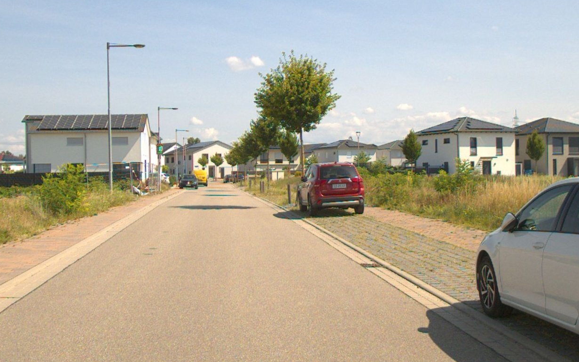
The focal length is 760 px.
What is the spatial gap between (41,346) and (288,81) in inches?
965

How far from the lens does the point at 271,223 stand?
72.6ft

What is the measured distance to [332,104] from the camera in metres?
31.5

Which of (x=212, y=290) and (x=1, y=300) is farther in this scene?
(x=212, y=290)

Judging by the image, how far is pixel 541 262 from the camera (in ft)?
22.6

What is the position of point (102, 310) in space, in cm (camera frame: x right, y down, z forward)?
(-206, 136, 833)

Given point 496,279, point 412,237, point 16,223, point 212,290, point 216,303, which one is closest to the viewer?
point 496,279

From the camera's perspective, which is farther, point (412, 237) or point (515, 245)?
point (412, 237)

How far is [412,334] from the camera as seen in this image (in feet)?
24.0

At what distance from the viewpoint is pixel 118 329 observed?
23.9ft

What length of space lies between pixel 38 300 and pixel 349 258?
608 centimetres

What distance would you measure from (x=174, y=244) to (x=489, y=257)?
28.5 feet

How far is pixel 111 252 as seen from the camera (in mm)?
14053

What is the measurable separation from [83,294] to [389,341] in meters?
4.24

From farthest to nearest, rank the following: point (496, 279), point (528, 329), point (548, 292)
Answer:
point (496, 279) > point (528, 329) > point (548, 292)

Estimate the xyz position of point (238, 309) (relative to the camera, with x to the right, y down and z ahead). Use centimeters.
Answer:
(-57, 136, 844)

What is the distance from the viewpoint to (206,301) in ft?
29.5

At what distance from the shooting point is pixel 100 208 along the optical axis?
87.3ft

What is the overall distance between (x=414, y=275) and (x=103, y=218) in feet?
47.6

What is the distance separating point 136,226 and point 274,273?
31.2ft

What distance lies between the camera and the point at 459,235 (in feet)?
55.1

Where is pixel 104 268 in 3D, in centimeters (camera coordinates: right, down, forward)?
(-290, 131, 1182)

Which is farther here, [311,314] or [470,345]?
[311,314]
